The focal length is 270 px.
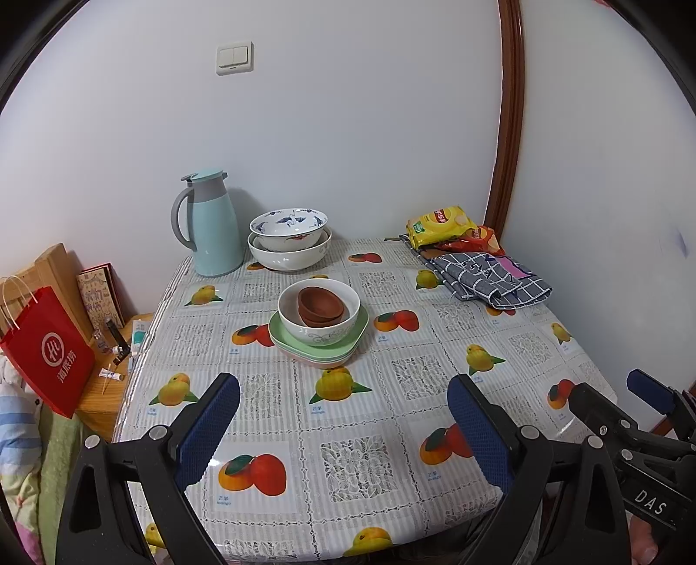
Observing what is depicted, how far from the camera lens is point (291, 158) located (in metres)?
0.591

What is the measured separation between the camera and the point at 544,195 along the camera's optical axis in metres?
0.569

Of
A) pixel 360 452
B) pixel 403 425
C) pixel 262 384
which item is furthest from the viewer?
pixel 262 384

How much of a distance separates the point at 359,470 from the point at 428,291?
0.392 metres

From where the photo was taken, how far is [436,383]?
364mm

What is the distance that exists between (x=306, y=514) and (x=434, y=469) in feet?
0.516

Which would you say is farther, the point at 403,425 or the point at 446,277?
the point at 446,277

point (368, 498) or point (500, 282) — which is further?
point (500, 282)

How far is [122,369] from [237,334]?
0.454 meters

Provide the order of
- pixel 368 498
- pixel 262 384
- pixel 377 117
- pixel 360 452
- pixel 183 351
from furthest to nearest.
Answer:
pixel 377 117 → pixel 183 351 → pixel 262 384 → pixel 360 452 → pixel 368 498

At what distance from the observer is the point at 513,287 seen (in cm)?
52.0

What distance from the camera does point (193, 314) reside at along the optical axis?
0.463m

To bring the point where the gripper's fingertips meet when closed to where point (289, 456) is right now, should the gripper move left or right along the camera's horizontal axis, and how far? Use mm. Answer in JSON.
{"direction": "left", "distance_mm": 64}

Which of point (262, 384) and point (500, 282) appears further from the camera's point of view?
point (500, 282)

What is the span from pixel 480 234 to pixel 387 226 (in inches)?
10.72

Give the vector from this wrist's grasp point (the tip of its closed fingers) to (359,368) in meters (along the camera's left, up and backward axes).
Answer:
(-0.024, -0.062, -0.256)

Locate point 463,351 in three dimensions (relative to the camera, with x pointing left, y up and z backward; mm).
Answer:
(-202, -82, -417)

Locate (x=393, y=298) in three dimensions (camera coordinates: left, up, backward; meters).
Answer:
(-0.099, 0.009, -0.525)

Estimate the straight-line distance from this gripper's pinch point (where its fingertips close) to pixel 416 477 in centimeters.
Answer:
22.7

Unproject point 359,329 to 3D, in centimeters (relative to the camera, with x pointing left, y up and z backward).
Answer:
(-2.5, -4.1, -40.4)

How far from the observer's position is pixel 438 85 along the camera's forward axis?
524mm

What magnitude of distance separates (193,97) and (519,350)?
2.971ft

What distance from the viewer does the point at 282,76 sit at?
1.500 feet

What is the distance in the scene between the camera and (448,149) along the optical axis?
649 millimetres

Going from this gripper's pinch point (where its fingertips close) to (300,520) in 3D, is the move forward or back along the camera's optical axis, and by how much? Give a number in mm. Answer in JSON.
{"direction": "forward", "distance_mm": 82}

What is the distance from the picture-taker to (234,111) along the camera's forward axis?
1.584 ft

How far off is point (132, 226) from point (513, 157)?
117.0 cm
